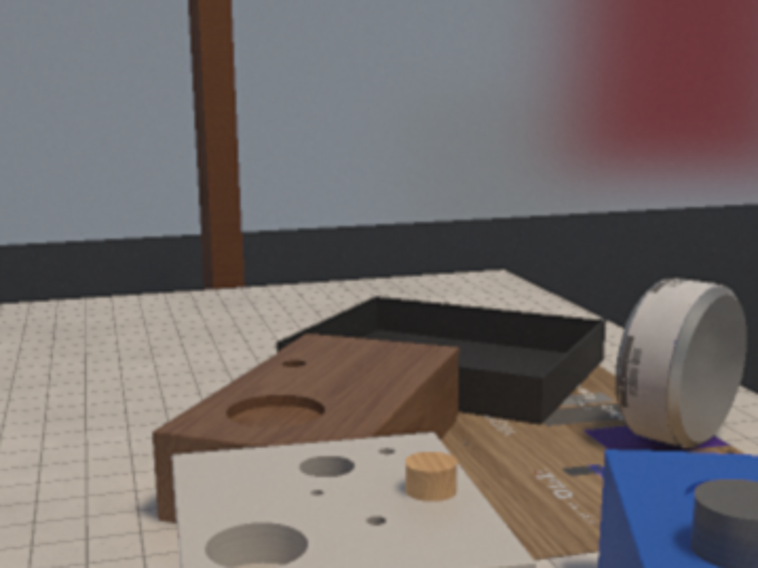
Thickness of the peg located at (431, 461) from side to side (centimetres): 1.5 cm
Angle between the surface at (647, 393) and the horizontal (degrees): 81 degrees
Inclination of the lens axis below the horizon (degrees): 12 degrees
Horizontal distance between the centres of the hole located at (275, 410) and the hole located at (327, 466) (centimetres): 15.0 cm
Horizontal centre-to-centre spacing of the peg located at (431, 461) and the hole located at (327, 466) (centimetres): 3.6 cm
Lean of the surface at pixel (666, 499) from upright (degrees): 90 degrees
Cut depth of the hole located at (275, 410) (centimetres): 0.6 cm
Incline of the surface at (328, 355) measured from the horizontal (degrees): 0 degrees
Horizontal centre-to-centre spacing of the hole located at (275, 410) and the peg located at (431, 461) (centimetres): 17.6 cm
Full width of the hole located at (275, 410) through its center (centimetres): 4.6 cm
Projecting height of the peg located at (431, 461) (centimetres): 0.9 cm
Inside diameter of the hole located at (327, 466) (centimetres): 1.7 cm
